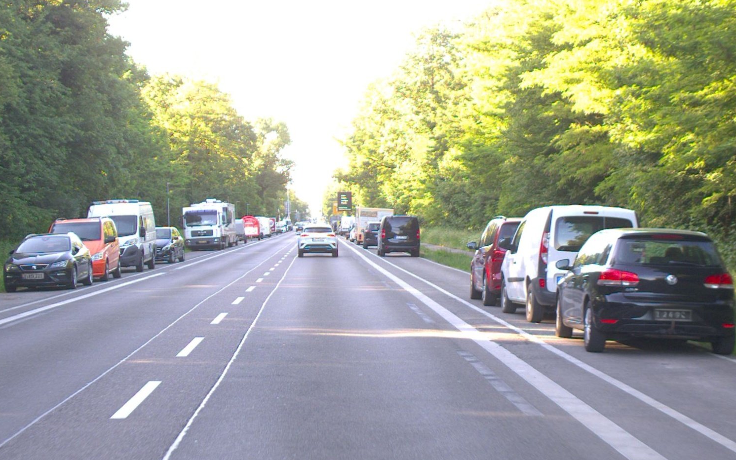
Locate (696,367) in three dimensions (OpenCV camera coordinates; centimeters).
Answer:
(344, 143, 1779)

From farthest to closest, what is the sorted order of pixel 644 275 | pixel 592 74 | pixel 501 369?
pixel 592 74, pixel 644 275, pixel 501 369

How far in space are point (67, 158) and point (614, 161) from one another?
24029 mm

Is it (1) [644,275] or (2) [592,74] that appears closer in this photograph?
(1) [644,275]

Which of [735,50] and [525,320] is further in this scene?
[735,50]

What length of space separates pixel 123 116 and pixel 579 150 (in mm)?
25819

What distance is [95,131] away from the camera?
79319mm

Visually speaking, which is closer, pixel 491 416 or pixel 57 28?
pixel 491 416

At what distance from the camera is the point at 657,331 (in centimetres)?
1946

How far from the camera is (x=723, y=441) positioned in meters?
11.7

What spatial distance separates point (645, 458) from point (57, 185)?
64.2 meters

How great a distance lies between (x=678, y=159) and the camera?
44.4 m

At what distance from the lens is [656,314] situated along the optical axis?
62.9 ft

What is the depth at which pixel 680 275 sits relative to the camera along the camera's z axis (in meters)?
19.4

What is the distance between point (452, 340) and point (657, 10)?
2584 cm

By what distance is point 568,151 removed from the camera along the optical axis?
6286cm

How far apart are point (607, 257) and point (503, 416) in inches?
314

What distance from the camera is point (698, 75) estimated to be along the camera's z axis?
4048 centimetres

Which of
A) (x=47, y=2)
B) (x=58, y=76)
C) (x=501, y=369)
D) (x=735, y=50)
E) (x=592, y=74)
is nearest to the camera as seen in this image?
(x=501, y=369)

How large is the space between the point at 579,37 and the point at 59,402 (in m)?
49.6

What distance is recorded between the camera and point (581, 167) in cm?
6180

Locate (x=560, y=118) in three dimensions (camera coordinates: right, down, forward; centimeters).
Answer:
(765, -439, 6757)

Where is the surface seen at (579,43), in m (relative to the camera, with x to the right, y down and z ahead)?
(8.37, -7.33, 67.30)
